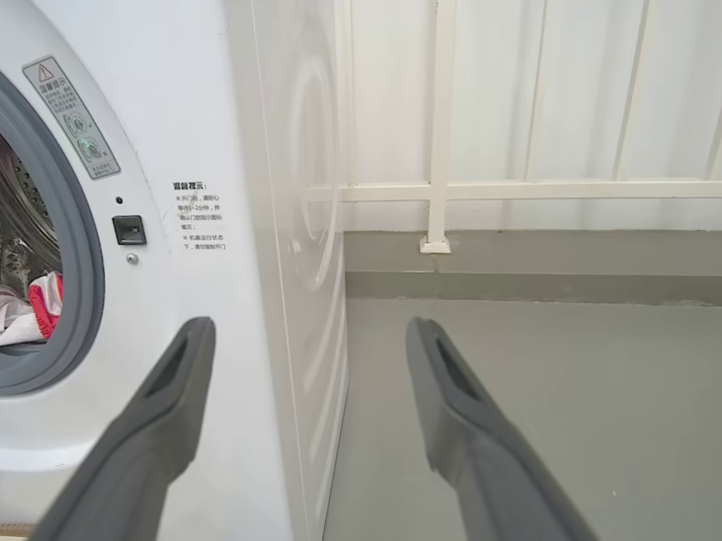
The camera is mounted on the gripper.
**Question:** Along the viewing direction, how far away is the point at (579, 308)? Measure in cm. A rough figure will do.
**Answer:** 119 centimeters

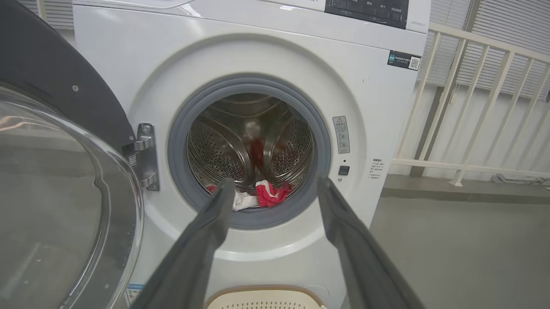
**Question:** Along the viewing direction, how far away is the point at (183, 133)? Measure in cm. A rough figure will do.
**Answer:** 41 centimeters

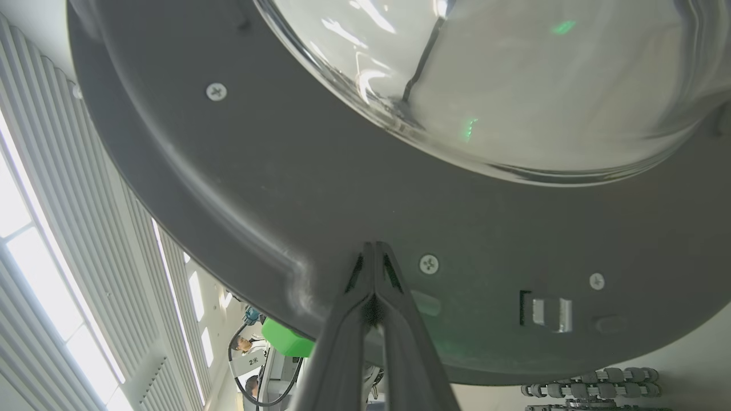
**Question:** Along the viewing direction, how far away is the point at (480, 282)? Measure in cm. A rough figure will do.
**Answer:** 11 centimeters

